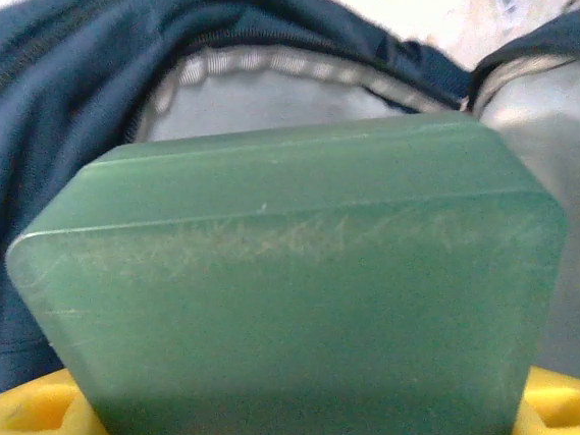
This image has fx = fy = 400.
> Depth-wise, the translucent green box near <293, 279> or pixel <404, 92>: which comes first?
The translucent green box near <293, 279>
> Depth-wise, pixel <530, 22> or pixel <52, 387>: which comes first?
Pixel <52, 387>
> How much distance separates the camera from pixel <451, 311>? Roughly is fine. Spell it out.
Fifty millimetres
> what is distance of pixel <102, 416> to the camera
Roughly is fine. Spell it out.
Sixty-eight millimetres
